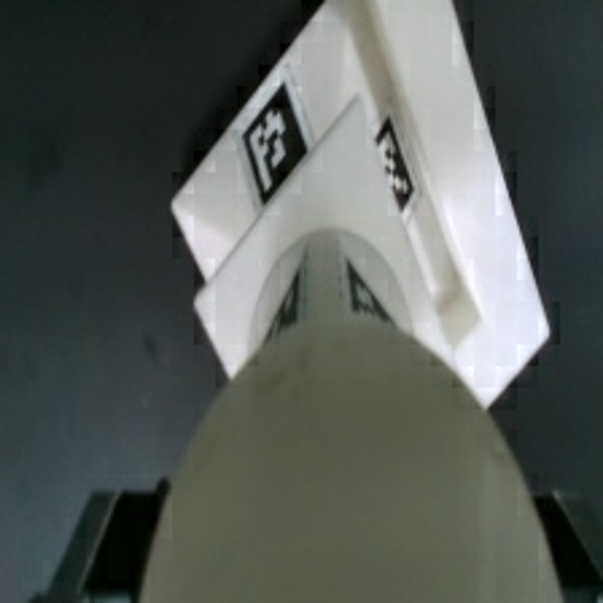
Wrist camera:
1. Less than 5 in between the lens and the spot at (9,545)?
no
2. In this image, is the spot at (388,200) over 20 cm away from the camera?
no
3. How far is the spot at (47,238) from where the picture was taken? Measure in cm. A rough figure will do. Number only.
18
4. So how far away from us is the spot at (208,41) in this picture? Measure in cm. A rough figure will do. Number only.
17
